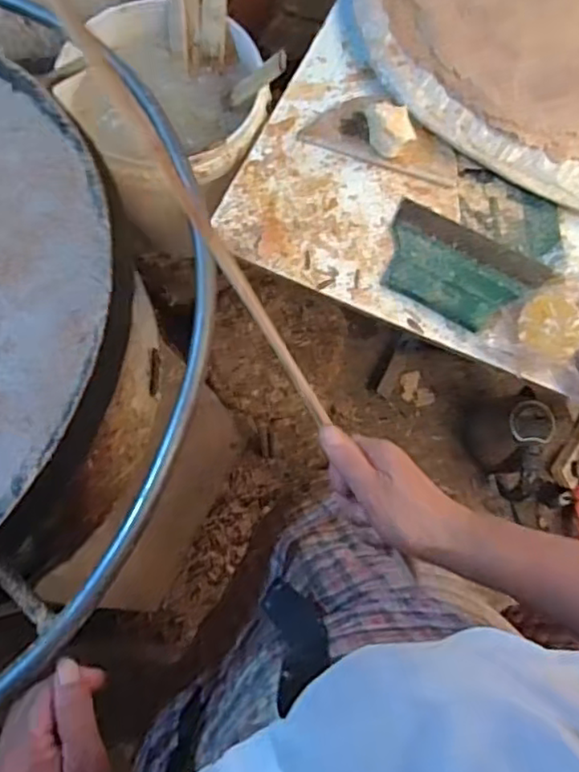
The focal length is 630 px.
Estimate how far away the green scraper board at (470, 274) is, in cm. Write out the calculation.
Edge pixels: (398, 205), (555, 281)
Physical size ≈ 21.2 cm
Apparent size = √((555 − 398)² + (281 − 205)²) = 174 px
Distance = focal length × physical size / apparent size = 630 × 21.2 / 174 = 76.8 cm
